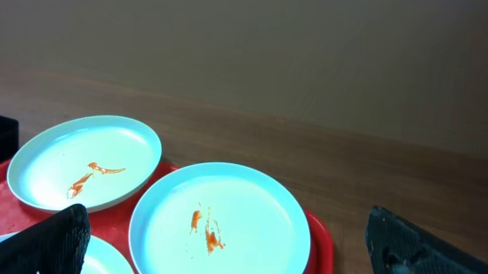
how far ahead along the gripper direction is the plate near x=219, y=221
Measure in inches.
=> I'd say 6.6 in.
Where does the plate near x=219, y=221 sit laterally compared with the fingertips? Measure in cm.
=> I'd say 1.1 cm to the left.
